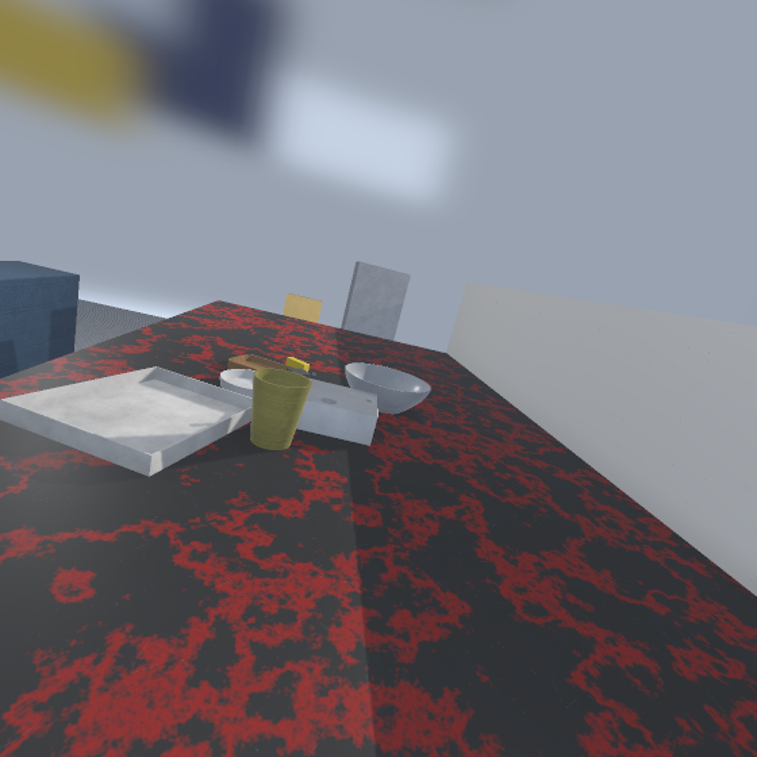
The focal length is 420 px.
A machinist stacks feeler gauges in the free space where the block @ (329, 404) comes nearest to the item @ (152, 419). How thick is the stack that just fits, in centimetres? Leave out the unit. 3
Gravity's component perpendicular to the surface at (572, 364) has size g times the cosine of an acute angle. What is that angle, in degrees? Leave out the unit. 90
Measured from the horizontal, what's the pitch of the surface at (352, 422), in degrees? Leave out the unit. 90
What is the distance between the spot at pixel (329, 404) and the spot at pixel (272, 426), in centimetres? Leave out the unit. 12
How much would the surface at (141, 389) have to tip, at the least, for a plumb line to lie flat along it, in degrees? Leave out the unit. 88
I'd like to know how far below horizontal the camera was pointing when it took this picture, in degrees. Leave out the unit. 14
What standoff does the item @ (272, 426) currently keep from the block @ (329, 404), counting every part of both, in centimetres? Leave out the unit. 3
